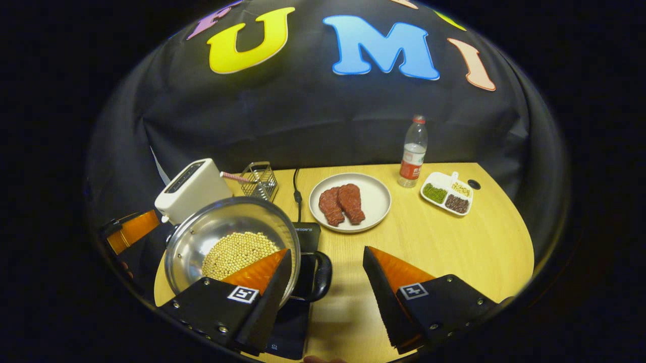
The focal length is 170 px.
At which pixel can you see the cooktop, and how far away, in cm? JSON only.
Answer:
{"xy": [305, 235], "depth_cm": 27.8}

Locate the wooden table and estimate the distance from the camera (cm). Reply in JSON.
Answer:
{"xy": [454, 242], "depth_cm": 25.5}

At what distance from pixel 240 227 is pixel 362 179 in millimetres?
355

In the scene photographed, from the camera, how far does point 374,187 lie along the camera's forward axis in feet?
1.446

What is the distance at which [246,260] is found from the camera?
0.611 feet

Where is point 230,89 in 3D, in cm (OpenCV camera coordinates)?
(-29.8, -34.6, 36.6)

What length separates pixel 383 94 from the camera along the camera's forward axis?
1.269 feet

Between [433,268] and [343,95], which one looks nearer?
[433,268]

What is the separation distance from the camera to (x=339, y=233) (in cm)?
35.0

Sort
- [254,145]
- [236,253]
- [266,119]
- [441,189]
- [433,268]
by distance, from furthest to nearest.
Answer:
[254,145] → [266,119] → [441,189] → [433,268] → [236,253]

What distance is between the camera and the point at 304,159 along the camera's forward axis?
570mm

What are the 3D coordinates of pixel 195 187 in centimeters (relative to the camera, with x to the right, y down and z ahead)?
(-29.8, 0.5, 29.1)

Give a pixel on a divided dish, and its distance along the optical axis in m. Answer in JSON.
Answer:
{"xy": [447, 191], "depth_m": 0.365}

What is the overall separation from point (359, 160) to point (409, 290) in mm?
528

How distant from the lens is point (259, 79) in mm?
359

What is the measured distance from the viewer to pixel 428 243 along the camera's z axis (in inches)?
10.98

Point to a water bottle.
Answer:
(413, 154)

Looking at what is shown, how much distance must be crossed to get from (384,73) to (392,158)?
334mm

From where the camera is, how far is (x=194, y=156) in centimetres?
50.9

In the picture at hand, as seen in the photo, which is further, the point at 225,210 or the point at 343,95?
the point at 343,95

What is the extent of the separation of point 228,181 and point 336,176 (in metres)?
0.422

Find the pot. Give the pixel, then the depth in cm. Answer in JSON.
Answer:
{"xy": [221, 226], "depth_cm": 23.3}
